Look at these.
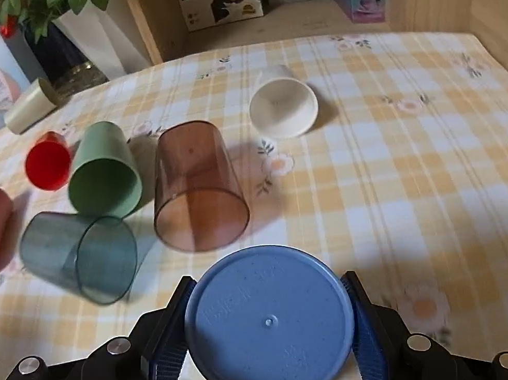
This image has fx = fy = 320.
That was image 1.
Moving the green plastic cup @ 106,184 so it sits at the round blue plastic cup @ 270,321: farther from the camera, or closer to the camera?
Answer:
closer
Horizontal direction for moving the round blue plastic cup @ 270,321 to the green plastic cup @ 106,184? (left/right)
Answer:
left
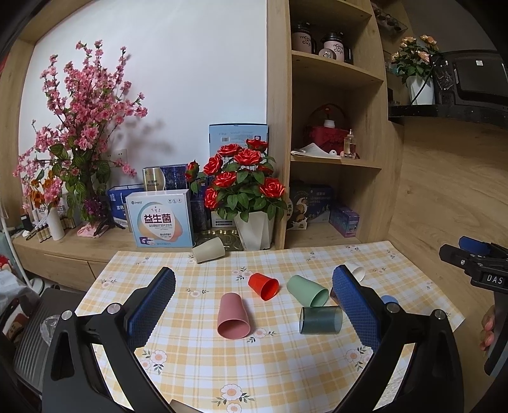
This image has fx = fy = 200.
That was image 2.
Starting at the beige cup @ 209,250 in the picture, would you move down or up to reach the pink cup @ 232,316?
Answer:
down
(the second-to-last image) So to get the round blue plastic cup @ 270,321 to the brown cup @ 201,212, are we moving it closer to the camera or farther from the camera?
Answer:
farther
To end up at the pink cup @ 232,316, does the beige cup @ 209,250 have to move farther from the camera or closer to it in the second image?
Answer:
closer
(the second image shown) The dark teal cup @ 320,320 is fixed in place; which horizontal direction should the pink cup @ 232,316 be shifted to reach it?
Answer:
right
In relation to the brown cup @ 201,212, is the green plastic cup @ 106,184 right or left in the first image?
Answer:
left
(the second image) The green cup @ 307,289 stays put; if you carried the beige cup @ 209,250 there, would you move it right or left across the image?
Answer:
right
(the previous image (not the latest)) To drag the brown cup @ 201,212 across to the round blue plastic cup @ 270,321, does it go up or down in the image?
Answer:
down
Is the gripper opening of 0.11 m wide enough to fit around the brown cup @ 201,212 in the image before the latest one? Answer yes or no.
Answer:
Yes.
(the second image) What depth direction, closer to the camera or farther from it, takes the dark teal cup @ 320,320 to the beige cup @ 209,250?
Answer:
farther
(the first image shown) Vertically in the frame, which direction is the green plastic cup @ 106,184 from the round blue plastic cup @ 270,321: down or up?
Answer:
up
